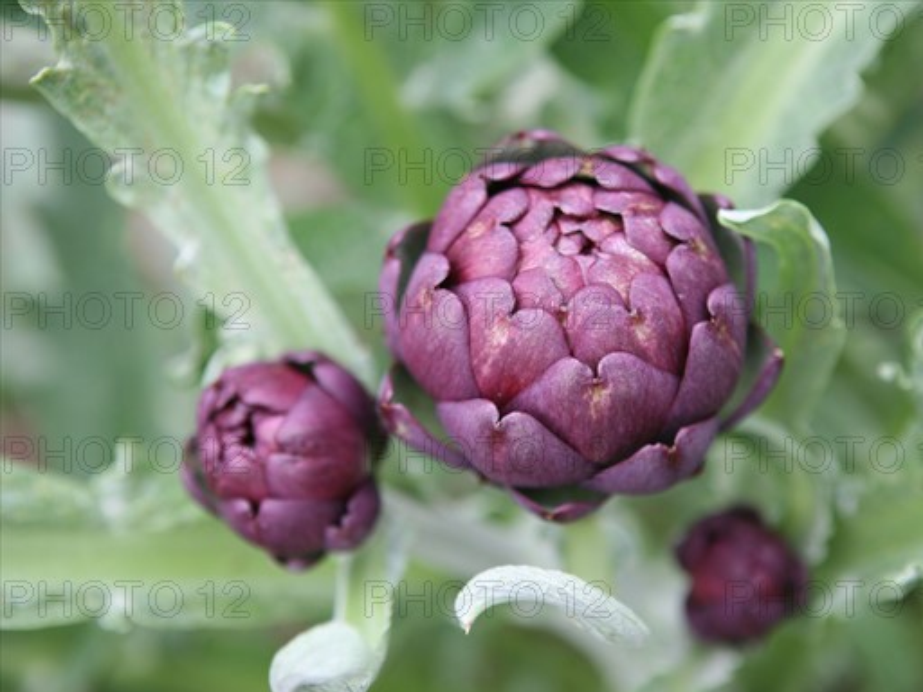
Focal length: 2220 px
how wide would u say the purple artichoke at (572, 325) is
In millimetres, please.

93 mm

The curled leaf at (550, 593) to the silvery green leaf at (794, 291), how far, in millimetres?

118 mm

